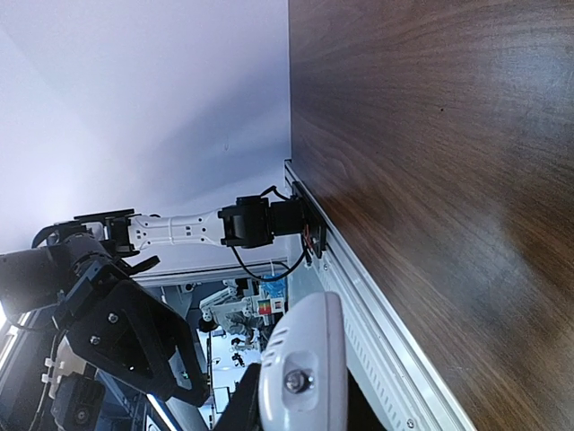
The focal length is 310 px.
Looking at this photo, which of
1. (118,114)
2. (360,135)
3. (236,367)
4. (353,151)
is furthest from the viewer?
(236,367)

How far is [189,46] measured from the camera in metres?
0.56

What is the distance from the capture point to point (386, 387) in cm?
28.8

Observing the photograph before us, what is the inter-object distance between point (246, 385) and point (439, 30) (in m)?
0.22

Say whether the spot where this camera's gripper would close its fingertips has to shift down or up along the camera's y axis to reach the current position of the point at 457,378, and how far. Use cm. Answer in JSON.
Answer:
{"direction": "down", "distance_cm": 6.5}

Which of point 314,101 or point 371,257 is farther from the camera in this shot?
point 314,101

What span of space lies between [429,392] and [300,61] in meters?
0.52

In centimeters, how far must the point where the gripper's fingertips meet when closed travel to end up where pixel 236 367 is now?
413.8

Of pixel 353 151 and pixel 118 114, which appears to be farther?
pixel 118 114

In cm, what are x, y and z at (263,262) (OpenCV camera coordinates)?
(-7.8, 13.6, 84.0)

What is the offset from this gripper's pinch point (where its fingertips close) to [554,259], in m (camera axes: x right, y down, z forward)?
(0.122, -0.033, 0.012)

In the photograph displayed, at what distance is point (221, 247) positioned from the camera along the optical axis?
0.79 metres

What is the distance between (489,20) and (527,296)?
14.8 cm

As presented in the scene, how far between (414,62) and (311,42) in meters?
0.28

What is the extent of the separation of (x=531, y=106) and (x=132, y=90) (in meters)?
0.70

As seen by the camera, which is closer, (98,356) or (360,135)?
(98,356)

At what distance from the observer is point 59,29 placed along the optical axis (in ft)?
1.53

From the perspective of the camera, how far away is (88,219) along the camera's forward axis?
0.47 m

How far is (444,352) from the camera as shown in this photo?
0.636 feet

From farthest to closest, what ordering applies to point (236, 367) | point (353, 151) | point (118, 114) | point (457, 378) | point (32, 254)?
point (236, 367), point (118, 114), point (353, 151), point (32, 254), point (457, 378)

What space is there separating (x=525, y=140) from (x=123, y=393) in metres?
5.64

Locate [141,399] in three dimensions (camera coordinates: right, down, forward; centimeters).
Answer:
(-248.7, 306.6, 396.9)

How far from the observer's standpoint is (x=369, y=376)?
333 mm

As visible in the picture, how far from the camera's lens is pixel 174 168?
2.202ft

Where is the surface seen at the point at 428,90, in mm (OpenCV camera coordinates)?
(96, -86, 186)

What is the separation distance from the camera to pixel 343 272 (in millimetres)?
410

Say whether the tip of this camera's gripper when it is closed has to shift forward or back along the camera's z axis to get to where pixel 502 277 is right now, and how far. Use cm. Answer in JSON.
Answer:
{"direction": "forward", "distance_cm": 4.7}
